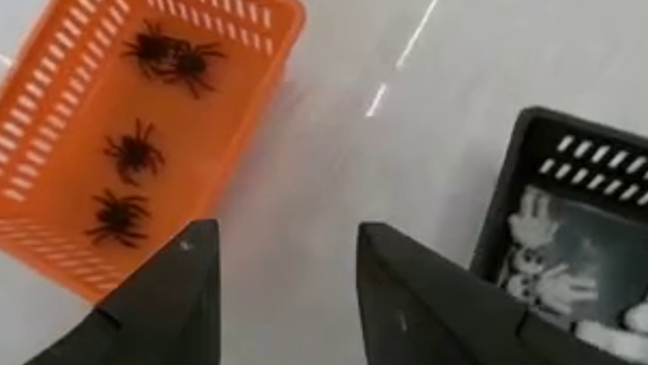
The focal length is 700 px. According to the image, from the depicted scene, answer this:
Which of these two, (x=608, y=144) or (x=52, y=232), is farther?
(x=52, y=232)

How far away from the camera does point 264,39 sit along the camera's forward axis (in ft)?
1.081

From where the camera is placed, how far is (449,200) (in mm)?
333

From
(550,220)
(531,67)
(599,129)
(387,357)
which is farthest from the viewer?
(531,67)

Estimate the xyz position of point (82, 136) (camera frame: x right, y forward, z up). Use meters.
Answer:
(-0.124, 0.343, 0.023)

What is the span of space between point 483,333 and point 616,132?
0.758ft

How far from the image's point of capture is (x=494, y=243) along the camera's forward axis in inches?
11.29

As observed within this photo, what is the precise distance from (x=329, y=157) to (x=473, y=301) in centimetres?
26.1

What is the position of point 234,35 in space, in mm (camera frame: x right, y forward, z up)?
(-44, 338, 73)

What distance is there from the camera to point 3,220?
1.033 ft

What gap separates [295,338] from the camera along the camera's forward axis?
325mm

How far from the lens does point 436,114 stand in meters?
0.342

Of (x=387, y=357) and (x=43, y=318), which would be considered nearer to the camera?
(x=387, y=357)

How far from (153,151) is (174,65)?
4.6 cm

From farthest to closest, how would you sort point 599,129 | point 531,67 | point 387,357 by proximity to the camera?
point 531,67 > point 599,129 > point 387,357

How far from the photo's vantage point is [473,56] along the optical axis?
346 millimetres

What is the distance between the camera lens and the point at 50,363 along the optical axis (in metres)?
0.062

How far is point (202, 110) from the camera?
1.126 feet

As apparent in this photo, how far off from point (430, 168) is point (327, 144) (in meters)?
0.050

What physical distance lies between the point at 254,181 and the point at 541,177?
0.428ft

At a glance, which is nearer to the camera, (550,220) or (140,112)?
(550,220)

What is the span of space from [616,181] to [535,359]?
0.855ft

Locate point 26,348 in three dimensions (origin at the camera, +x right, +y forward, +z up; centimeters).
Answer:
(-14.6, 33.0, -8.2)
